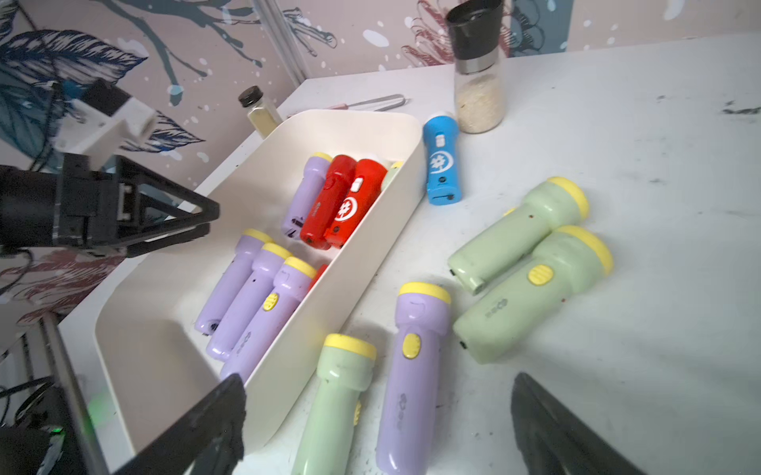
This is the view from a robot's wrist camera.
- What vertical jog, in the gripper's frame, puts the fingertips in line with the blue flashlight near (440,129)?
- Up 48 mm
- How far ahead of the fingertips, along the gripper's axis, is the blue flashlight?
- About 293 mm
- For alignment with the blue flashlight, what lateral step should the arm take?
- Right 74 mm
